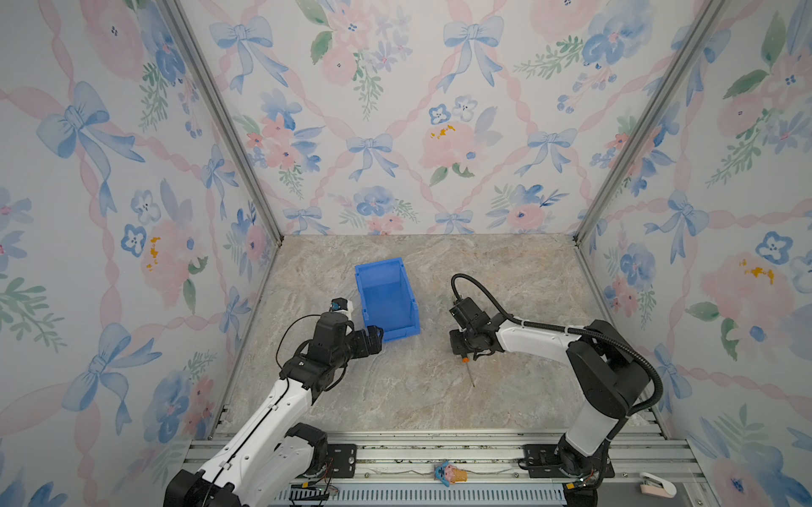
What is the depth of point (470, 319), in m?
0.74
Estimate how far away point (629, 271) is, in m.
0.99
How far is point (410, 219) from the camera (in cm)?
120.4
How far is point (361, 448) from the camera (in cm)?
78.8
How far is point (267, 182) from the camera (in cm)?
107.0
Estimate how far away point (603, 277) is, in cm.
111.4
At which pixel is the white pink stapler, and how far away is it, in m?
(651, 484), 0.710 m
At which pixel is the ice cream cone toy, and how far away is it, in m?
(448, 474), 0.711 m
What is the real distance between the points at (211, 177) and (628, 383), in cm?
104.8
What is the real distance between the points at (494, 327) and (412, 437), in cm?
38.1
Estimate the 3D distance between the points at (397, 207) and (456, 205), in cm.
21.8
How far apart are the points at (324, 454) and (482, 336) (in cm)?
42.8
